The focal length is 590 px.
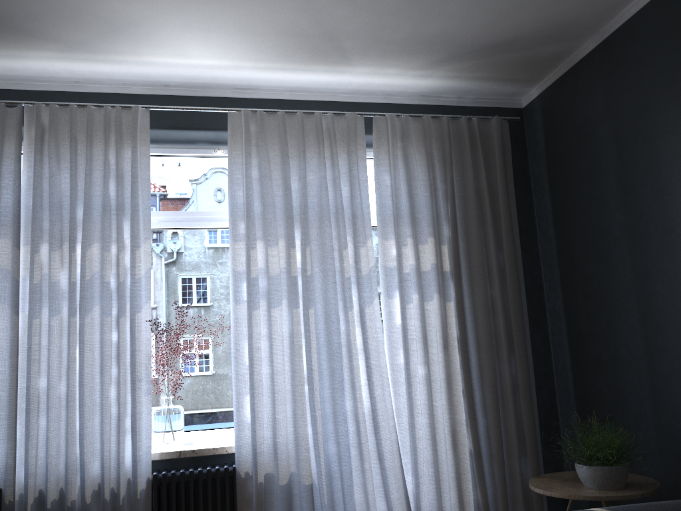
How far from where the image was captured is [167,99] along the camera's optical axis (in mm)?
3624

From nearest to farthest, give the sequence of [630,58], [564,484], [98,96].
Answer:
[564,484], [630,58], [98,96]

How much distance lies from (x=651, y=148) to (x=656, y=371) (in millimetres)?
1120

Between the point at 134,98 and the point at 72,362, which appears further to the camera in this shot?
the point at 134,98

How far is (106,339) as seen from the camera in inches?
122

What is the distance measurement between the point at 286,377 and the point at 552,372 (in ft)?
5.79

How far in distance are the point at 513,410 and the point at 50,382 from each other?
2569 mm

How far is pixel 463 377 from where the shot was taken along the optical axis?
11.5 feet

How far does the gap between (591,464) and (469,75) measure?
2.37m

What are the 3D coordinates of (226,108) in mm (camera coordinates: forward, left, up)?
(3495, 676, 925)

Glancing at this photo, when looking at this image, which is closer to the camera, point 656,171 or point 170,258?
point 656,171

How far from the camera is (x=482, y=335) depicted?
3576mm

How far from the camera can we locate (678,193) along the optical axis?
2.80 metres

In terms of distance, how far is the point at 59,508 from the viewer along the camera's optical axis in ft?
9.73

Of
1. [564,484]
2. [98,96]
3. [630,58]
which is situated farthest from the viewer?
[98,96]

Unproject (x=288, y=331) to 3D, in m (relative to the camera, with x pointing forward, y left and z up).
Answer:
(3.36, 0.30, -0.38)

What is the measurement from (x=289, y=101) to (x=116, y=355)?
1878mm

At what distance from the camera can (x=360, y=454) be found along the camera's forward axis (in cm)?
327

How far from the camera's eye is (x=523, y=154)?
4084 mm

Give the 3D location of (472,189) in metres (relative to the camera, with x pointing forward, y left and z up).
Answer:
(3.71, -0.83, 0.48)

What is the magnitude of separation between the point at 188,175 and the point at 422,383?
196 centimetres

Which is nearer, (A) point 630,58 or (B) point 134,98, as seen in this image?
(A) point 630,58

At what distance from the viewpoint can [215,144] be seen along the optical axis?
3.87 m
